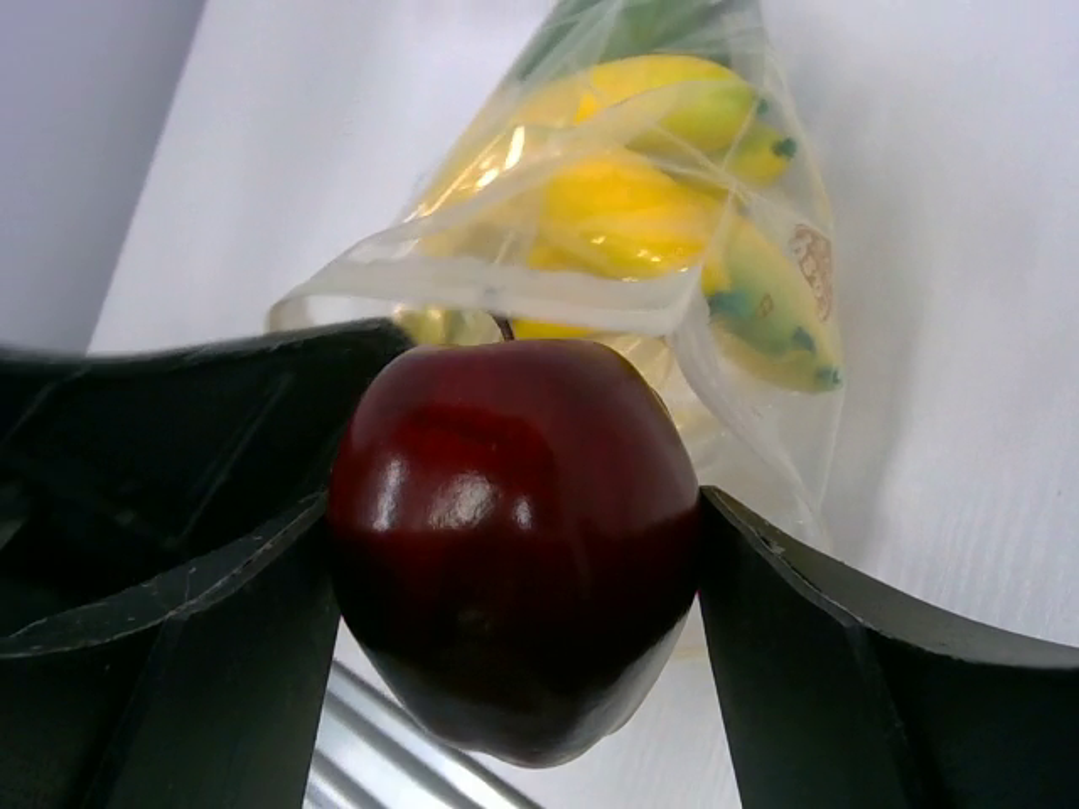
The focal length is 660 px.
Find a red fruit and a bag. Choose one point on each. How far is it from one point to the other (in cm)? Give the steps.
Red fruit: at (515, 481), depth ≈ 10.7 cm
Bag: at (631, 203), depth ≈ 16.9 cm
Gap in the image plane ≈ 7.0 cm
Depth gap = 16.9 − 10.7 = 6.2 cm
Straight-line distance = √(gap in the image plane² + depth gap²) = √(7.0² + 6.2²) = 9.4 cm
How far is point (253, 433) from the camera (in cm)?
16.5
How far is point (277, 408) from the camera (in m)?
0.169
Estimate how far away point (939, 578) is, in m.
0.215
